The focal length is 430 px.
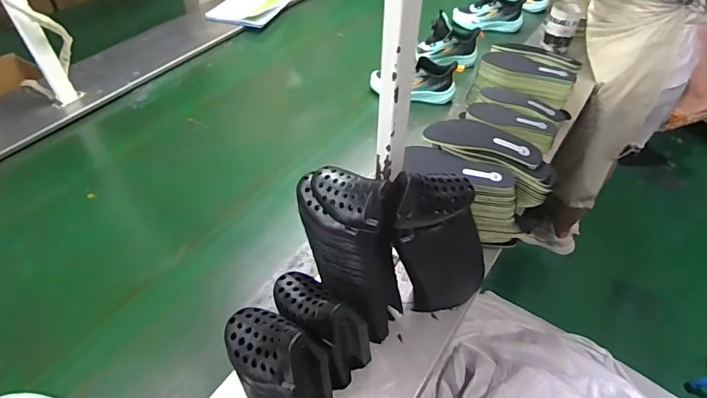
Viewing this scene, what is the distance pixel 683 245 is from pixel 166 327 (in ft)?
6.453

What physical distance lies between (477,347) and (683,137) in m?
1.637

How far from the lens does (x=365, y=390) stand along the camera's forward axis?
601mm

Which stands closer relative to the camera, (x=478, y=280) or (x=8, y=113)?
(x=478, y=280)

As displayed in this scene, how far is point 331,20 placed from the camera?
1.373m

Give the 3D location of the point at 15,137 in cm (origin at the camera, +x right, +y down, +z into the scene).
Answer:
(-79.0, -14.5, 99.5)

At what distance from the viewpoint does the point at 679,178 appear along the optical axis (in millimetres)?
1923

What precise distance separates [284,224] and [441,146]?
1.066 ft

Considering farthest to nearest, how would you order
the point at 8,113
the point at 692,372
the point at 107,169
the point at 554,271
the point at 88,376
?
the point at 554,271 > the point at 692,372 > the point at 8,113 > the point at 107,169 > the point at 88,376

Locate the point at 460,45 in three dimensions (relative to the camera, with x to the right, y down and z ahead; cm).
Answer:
(29.0, -42.0, 119.7)

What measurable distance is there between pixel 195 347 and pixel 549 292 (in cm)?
126.0

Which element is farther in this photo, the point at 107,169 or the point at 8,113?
the point at 8,113

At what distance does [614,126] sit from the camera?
118.8 cm

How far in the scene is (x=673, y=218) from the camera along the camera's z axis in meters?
1.862

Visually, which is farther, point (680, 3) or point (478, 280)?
point (680, 3)

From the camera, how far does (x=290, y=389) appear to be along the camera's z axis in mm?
458

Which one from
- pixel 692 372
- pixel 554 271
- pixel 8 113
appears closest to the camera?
pixel 8 113

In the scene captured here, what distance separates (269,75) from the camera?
4.055 ft

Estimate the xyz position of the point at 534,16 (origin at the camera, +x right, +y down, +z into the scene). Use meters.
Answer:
(0.607, -0.616, 1.481)

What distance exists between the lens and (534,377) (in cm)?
84.8

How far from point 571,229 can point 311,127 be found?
101.2 centimetres

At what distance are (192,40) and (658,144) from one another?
6.682ft

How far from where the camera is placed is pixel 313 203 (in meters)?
0.565
